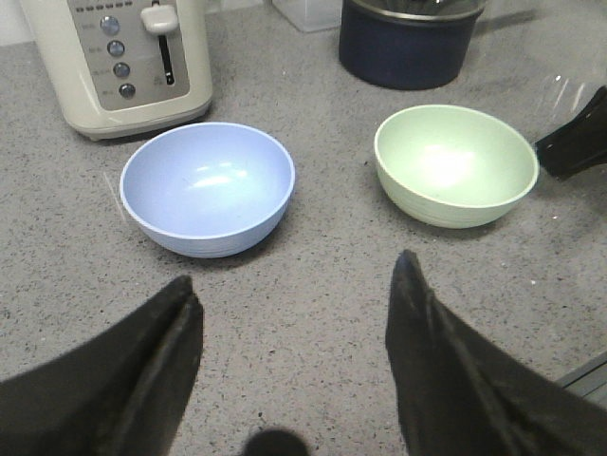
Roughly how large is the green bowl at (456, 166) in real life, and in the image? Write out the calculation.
Real size ~ 13.2 cm
Opposite edges: (377, 166), (538, 166)
Size in the image = 538 - 377 = 161 px
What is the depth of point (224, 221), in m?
0.40
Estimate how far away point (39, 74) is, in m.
0.56
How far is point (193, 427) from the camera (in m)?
0.29
